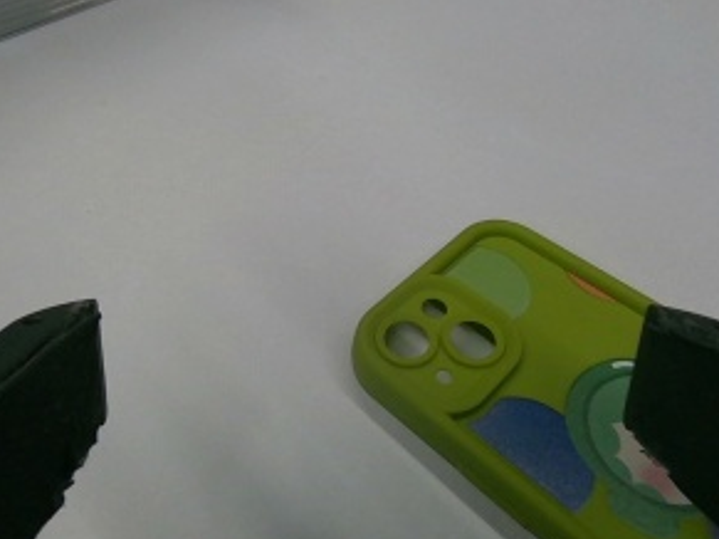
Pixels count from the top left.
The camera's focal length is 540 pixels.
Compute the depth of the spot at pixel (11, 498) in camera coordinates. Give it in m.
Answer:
0.060
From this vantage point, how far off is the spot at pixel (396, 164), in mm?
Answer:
213
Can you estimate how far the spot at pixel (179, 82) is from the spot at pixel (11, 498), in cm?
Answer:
22.9
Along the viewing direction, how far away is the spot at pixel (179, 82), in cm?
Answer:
25.2
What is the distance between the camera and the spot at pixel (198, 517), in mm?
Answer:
129
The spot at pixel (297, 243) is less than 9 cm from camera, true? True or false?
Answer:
False
